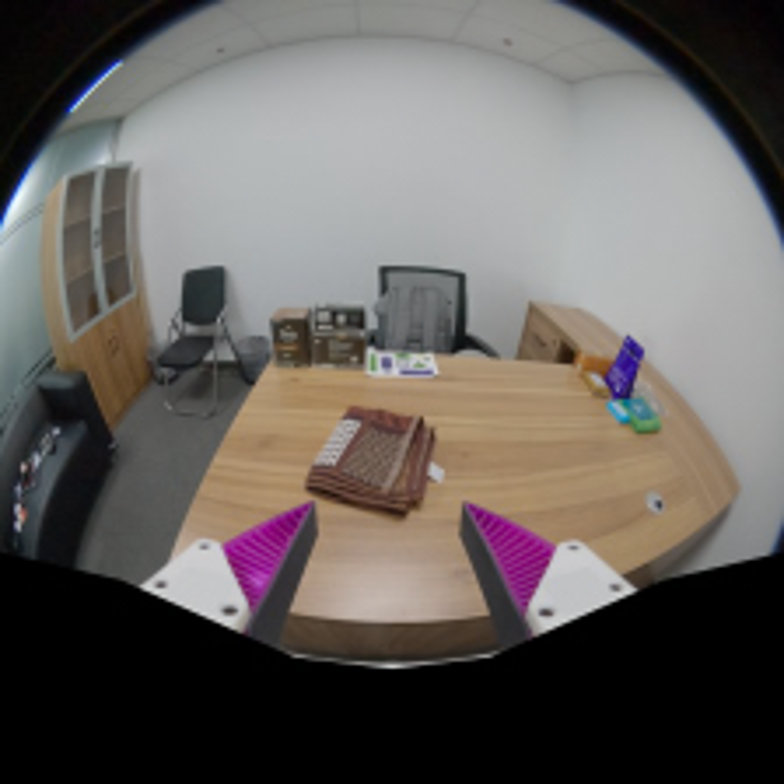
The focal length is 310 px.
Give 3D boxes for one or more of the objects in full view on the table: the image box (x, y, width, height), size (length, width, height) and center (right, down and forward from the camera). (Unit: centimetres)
1. folded brown patterned cloth: [304, 406, 130, 108], [18.6, 18.1, 5.4], [-3.0, 11.8, 52.0] cm

